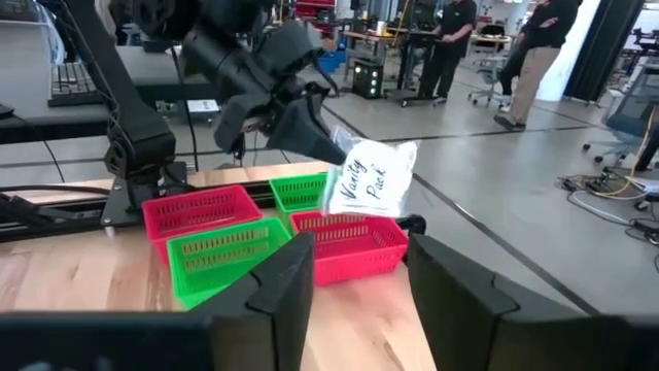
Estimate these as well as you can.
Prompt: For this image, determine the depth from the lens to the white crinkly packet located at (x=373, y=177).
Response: Around 342 mm.

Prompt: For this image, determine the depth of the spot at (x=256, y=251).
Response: Around 493 mm.

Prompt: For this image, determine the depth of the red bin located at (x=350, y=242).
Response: Around 543 mm.

